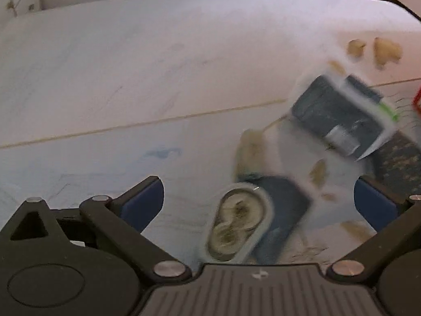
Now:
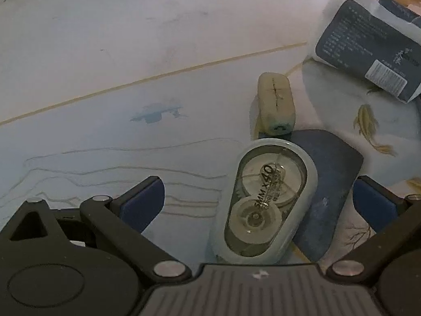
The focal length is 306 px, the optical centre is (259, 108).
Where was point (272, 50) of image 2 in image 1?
[257, 105]
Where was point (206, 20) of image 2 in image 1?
[207, 69]
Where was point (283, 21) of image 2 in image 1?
[270, 76]
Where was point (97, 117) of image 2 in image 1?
[118, 148]
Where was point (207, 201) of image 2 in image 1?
[196, 222]
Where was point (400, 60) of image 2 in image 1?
[356, 127]
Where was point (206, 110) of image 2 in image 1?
[201, 153]
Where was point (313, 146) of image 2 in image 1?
[274, 190]
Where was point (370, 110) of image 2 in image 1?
[325, 164]
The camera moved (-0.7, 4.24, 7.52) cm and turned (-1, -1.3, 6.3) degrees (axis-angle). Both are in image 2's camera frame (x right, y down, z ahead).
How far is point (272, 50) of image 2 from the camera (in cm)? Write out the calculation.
Same point in image 1: (257, 105)
Lens distortion: small
Without the rotation = (257, 105) rotated by (1, 1.3, -6.3) degrees = (263, 100)
Shift in y = 100 − 50 = 50 px
Pixels from centre = 100 − 108 = -8 px
Depth = (focal length × move down − pixels from centre × move ahead) ÷ shift = (306 × 4.24 − (-8) × 7.52) ÷ 50 = (1297.44 − (-60.16)) ÷ 50 = 1357.6 ÷ 50 = 27.2 cm
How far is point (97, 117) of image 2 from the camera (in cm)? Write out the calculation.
Same point in image 1: (118, 148)
Lens distortion: too large to triangulate
Depth ≈ 20.3 cm
